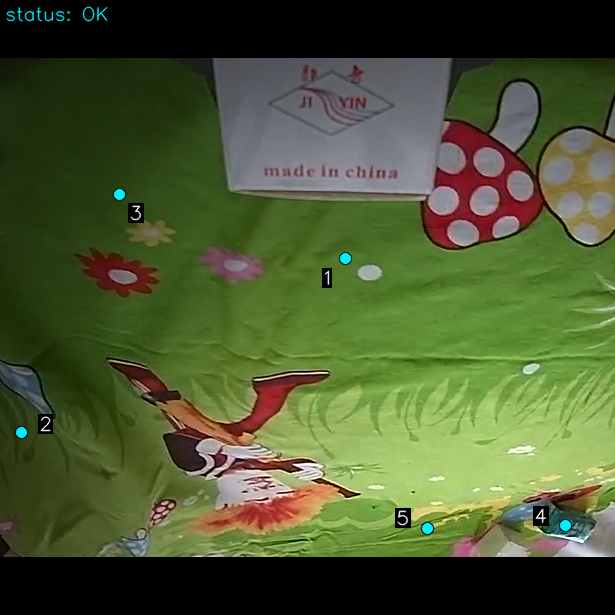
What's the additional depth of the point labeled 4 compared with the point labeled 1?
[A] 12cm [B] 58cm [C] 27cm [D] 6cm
C
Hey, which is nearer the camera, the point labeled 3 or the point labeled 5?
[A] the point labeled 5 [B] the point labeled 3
B
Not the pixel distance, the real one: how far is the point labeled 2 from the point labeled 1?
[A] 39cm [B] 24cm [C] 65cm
B
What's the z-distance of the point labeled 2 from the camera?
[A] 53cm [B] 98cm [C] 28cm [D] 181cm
C
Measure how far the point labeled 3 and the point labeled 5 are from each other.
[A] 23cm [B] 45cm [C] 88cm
B
